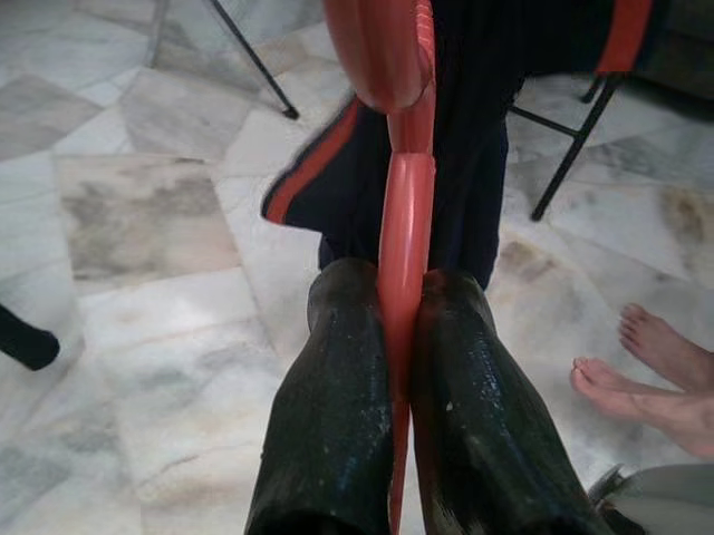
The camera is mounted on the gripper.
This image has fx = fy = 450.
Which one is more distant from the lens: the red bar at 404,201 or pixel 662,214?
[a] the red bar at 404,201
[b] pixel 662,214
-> b
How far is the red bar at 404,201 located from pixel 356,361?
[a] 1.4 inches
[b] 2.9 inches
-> a
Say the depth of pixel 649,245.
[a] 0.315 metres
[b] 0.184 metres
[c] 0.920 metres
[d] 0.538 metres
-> c
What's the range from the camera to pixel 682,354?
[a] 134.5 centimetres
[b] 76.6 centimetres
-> b
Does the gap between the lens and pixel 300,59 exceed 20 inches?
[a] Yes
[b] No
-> a
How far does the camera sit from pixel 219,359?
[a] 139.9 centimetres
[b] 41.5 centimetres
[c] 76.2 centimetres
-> c
